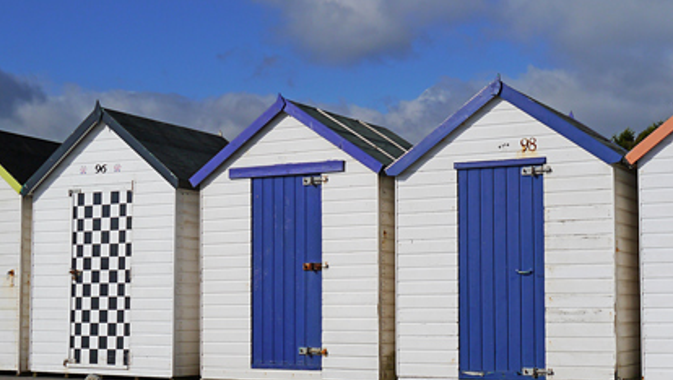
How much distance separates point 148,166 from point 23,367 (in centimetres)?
343

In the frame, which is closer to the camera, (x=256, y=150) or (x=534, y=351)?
(x=534, y=351)

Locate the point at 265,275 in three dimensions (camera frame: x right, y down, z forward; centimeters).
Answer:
(-89, 107, 1192)

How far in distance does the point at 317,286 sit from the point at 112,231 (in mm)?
3168

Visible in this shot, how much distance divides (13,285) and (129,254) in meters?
2.04

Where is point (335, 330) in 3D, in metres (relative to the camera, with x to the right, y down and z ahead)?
(-0.01, 1.69, 11.34)

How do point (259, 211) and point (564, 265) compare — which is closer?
point (564, 265)

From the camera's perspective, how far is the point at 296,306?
38.2ft

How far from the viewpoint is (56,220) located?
13356mm

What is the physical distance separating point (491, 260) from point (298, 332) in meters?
2.59

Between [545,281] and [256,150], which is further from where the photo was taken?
[256,150]

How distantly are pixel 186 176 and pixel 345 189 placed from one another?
8.00ft

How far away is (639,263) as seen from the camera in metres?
10.2

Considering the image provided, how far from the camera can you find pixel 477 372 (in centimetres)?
1054

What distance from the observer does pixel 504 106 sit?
424 inches

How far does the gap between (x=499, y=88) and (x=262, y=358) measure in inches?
173

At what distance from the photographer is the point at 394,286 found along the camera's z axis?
11490mm

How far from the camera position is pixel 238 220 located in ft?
40.0

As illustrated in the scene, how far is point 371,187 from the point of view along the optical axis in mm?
11368

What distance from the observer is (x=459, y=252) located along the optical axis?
10.8 meters

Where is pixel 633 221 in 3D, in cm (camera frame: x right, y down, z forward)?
(334, 36, 1060)
